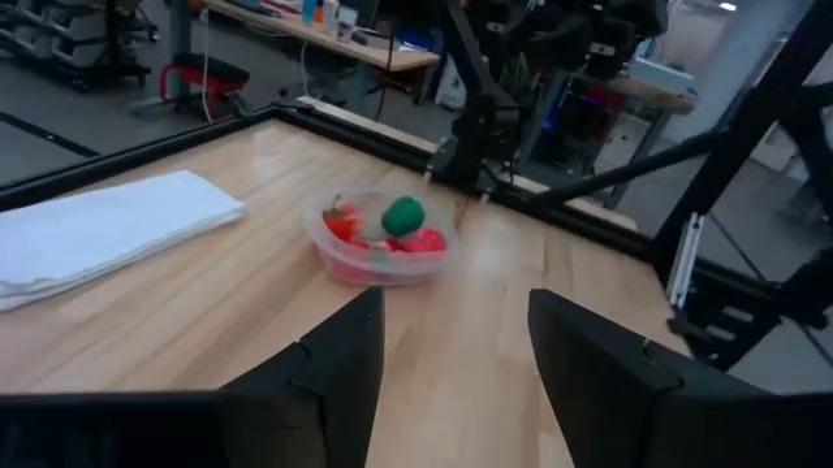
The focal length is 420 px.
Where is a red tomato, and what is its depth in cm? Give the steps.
Position in the image: (426, 241)
Opposite edges: (405, 240), (444, 240)
Apparent size = 444 - 405 = 39 px
Actual size ≈ 4.5 cm
Distance = focal length × actual size / apparent size = 420 × 4.5 / 39 = 48.5 cm
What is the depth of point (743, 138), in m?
0.599
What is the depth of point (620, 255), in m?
0.711
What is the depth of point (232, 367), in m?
0.326
